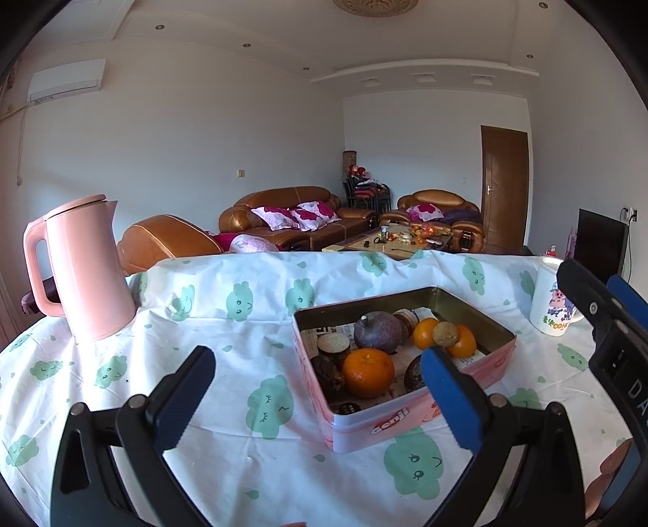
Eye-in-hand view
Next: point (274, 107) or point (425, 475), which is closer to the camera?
It's point (425, 475).
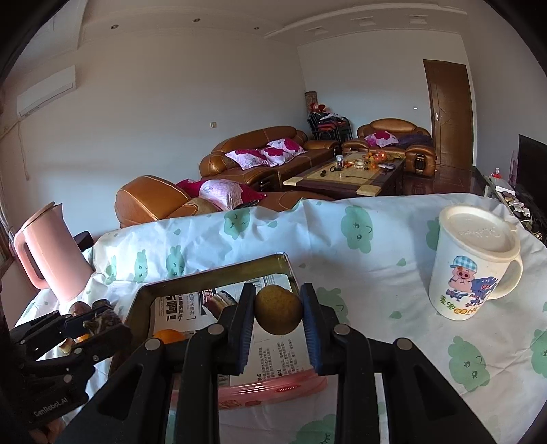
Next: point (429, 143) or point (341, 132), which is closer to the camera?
It's point (429, 143).
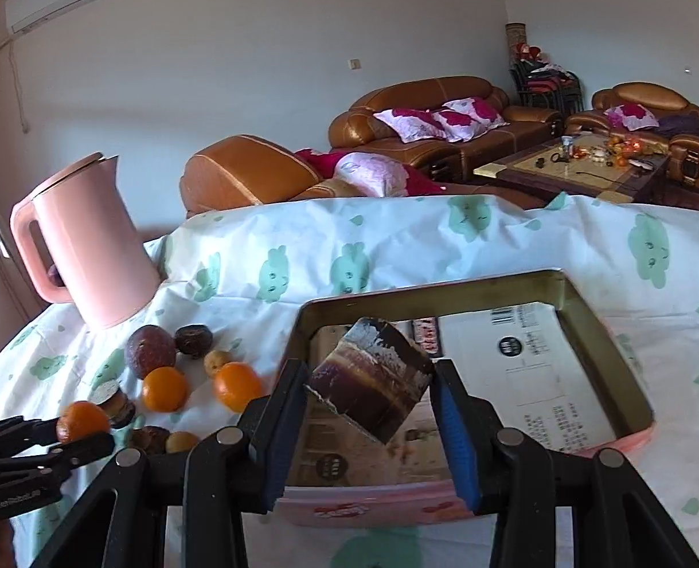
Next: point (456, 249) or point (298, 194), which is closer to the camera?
It's point (456, 249).
